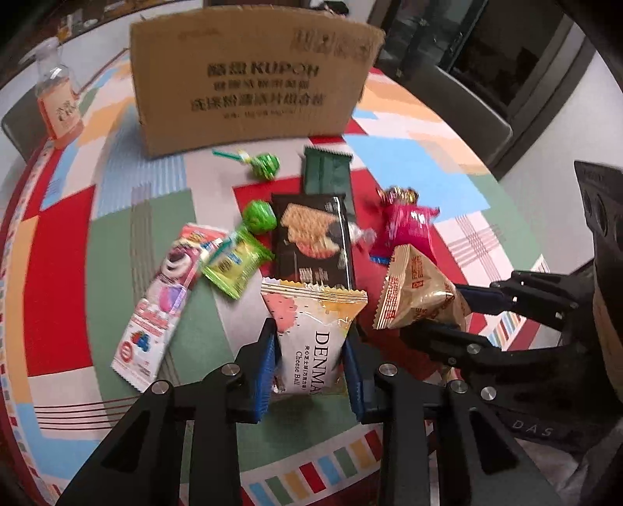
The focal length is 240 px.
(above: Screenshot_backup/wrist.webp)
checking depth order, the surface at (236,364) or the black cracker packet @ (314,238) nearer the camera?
surface at (236,364)
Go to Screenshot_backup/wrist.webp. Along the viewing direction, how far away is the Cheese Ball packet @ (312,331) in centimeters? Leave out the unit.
10.3
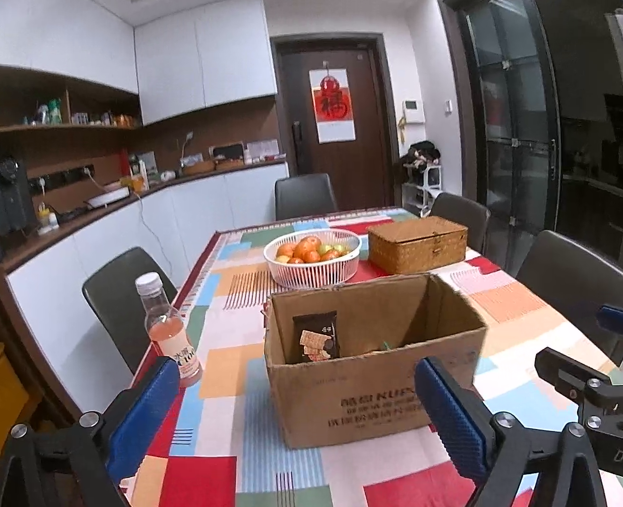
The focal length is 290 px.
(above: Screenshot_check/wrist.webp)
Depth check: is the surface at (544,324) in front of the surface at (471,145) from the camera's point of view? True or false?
True.
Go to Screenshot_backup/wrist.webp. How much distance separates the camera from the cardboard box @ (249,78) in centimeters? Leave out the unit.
16.0
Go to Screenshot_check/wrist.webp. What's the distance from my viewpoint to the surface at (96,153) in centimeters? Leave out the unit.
155.5
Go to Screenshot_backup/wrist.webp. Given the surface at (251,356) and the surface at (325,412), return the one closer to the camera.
surface at (251,356)
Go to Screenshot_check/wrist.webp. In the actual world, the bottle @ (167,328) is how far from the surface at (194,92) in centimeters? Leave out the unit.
193.8
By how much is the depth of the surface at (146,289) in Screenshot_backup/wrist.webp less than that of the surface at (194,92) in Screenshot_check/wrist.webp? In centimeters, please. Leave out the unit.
158.5
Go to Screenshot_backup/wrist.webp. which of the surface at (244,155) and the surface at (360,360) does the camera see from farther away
surface at (244,155)
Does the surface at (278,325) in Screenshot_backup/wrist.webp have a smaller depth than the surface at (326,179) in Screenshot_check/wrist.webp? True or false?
True.
